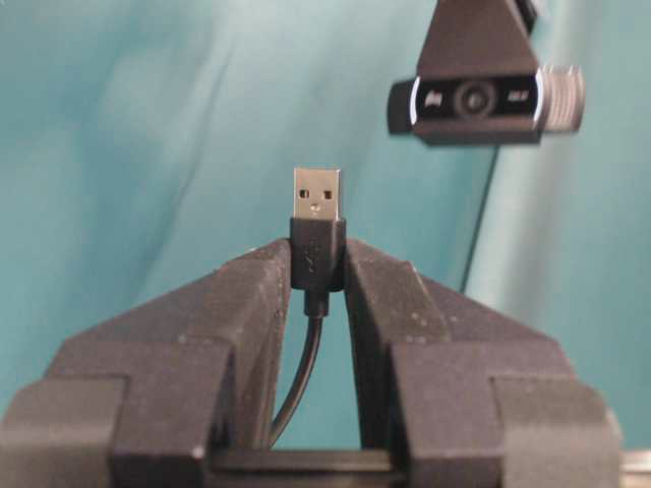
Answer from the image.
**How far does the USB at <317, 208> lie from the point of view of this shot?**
15.8 centimeters.

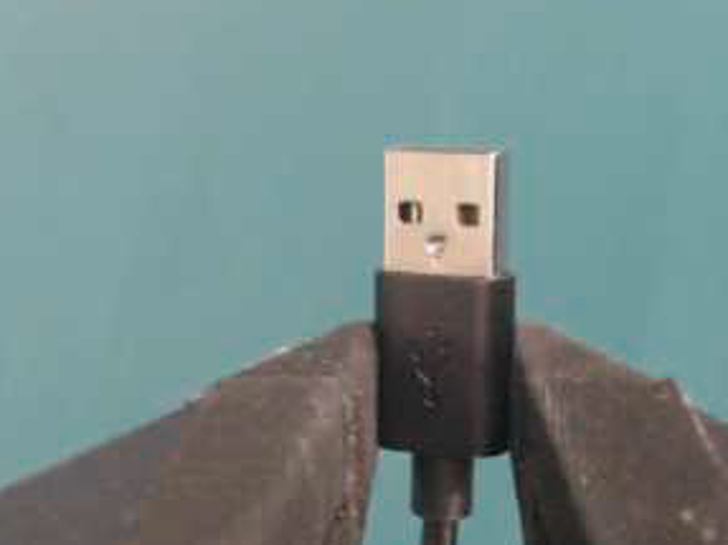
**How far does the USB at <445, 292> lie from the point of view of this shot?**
15.6 centimeters.

